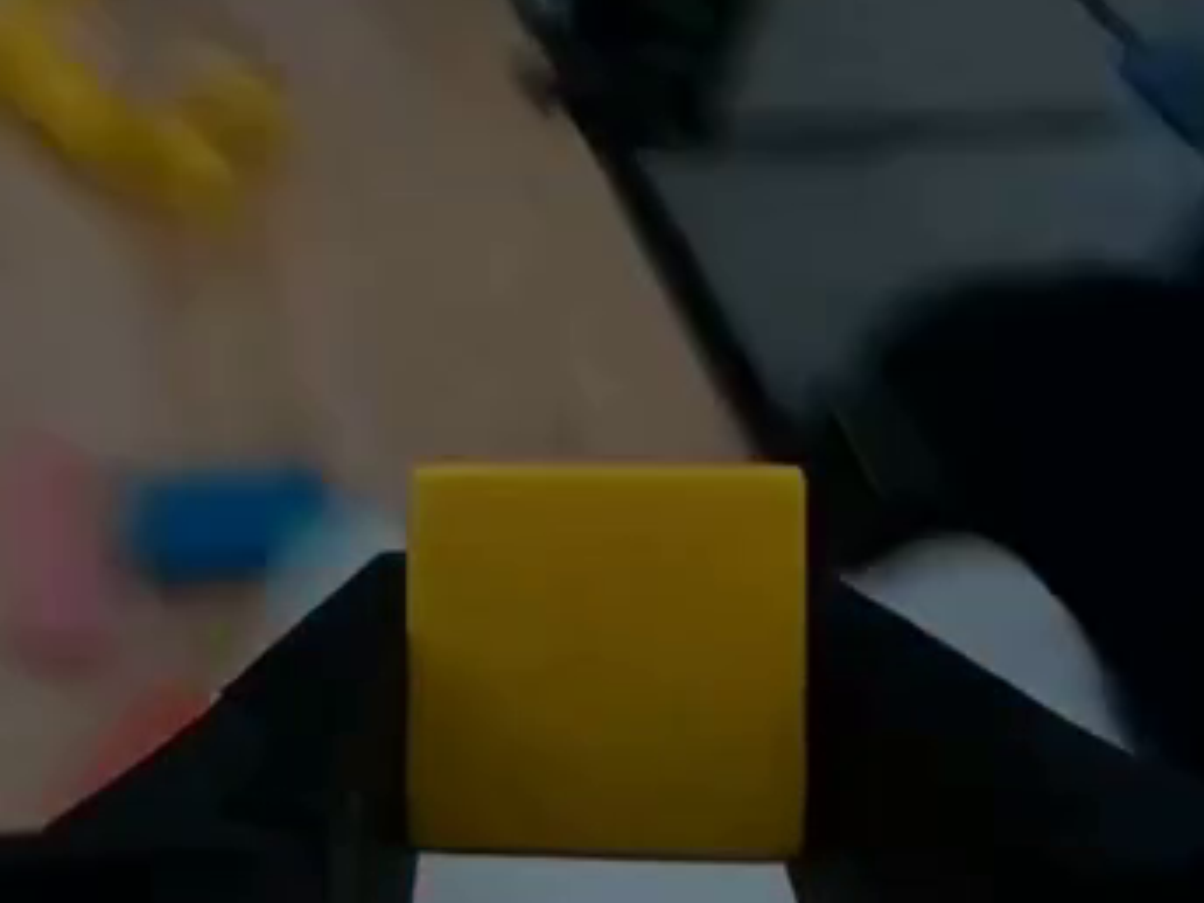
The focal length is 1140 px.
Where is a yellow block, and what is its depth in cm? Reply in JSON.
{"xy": [603, 652], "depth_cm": 8.6}
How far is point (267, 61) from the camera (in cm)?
49.2
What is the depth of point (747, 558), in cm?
8.7
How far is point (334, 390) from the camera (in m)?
0.390
